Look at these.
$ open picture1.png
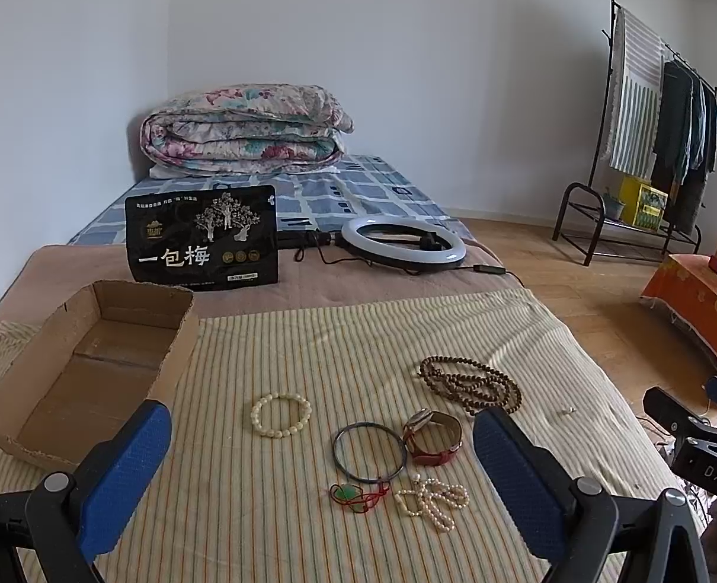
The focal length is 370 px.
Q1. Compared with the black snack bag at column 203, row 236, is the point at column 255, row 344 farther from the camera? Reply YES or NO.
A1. NO.

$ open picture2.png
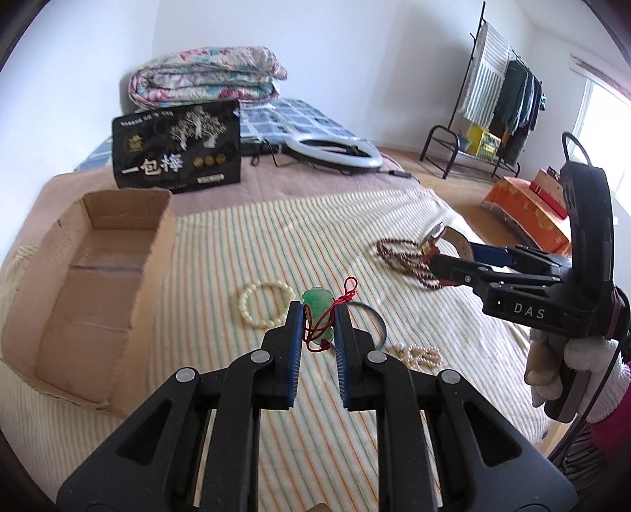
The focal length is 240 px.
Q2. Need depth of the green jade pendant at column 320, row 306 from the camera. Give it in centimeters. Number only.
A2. 12.1

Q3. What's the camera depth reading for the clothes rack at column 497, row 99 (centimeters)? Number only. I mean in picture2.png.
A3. 140.9

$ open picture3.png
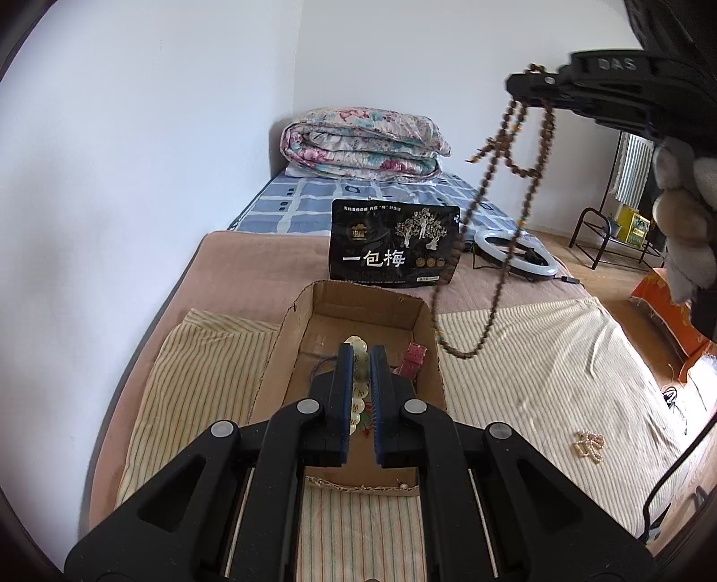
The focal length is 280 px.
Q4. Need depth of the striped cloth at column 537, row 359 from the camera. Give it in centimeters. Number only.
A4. 37.4

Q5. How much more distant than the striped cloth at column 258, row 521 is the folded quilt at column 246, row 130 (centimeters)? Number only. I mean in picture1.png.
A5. 88.7

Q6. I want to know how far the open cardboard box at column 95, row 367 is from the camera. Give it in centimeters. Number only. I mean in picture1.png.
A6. 34.3

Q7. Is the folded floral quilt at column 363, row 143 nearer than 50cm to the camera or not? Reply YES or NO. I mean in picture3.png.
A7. NO.

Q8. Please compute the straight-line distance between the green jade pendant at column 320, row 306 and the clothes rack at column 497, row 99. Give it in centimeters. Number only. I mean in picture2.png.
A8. 249.1

